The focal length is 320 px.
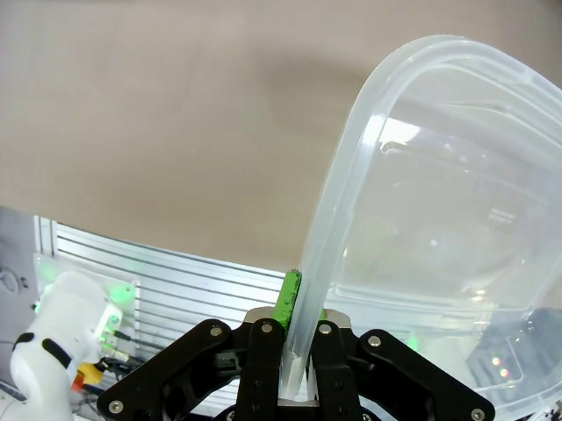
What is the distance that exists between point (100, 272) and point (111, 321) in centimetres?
9.9

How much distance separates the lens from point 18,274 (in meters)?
0.53

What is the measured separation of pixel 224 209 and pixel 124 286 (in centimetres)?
33.5

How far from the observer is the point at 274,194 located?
0.35 metres

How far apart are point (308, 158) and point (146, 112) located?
0.18 m

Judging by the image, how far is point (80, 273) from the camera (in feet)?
1.72

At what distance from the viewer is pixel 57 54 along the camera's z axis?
0.861ft

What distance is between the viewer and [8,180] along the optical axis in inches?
12.29

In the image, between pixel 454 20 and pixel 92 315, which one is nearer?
pixel 454 20

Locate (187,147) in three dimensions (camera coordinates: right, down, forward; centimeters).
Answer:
(-9.8, -7.1, 32.0)

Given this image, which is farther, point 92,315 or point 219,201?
point 92,315

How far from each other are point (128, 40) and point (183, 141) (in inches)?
5.01

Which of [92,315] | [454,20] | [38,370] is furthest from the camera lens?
[92,315]

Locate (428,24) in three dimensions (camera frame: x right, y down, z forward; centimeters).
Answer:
(16.0, -20.9, 27.8)

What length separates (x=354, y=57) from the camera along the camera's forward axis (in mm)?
293

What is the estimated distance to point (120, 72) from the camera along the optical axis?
0.922 feet

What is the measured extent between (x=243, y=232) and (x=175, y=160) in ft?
0.37

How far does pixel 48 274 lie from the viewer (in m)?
0.52

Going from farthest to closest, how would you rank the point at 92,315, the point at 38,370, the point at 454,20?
the point at 92,315 → the point at 38,370 → the point at 454,20

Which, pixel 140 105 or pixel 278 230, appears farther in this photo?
pixel 278 230

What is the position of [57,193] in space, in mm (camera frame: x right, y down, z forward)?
(-277, -27, 327)

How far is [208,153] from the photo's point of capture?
12.74 inches

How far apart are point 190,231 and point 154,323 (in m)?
0.34
